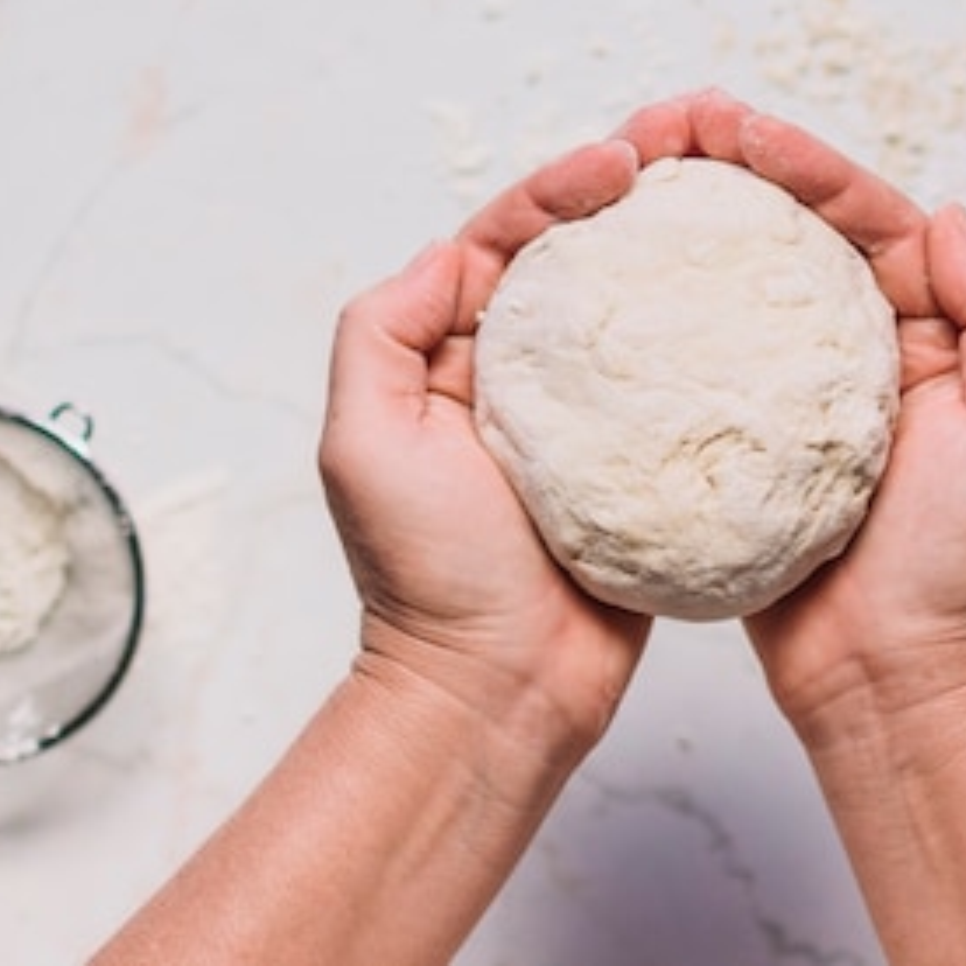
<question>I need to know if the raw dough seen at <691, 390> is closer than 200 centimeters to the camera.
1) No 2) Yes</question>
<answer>2) Yes</answer>
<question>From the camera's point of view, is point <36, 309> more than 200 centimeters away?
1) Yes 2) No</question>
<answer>2) No</answer>
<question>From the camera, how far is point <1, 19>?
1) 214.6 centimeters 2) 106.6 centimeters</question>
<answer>2) 106.6 centimeters</answer>
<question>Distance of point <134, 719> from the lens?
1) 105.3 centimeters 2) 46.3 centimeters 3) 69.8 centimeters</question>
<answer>1) 105.3 centimeters</answer>
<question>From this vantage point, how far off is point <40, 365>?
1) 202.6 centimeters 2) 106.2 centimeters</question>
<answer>2) 106.2 centimeters</answer>
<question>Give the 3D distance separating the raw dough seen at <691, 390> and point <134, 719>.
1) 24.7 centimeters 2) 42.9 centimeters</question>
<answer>1) 24.7 centimeters</answer>
